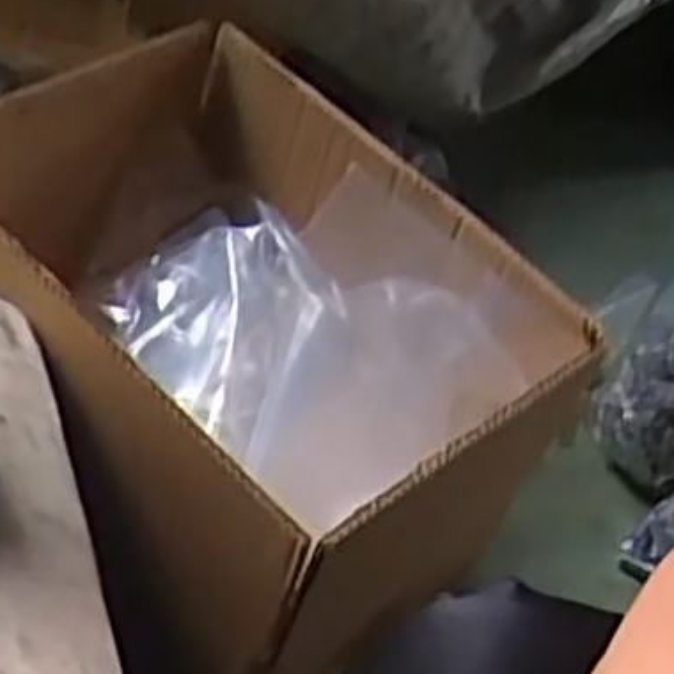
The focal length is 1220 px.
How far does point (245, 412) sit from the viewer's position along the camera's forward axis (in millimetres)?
756

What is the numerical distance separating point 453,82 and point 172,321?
0.44 meters

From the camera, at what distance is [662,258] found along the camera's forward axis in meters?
1.20

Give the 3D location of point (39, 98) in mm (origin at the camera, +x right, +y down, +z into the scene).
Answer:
(-185, -147, 760)

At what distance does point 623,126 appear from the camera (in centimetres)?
123.1

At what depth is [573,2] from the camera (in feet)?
3.79

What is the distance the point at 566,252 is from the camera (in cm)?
117.0

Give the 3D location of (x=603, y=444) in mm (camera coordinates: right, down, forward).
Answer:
(207, 87, 987)

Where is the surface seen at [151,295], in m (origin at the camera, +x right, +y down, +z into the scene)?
(-0.120, -0.026, 0.787)

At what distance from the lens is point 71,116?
31.00 inches

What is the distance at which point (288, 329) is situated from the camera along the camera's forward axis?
2.625ft

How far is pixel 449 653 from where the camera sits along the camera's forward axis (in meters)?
0.39

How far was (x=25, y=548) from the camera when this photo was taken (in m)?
0.53

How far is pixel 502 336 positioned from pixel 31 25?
18.11 inches
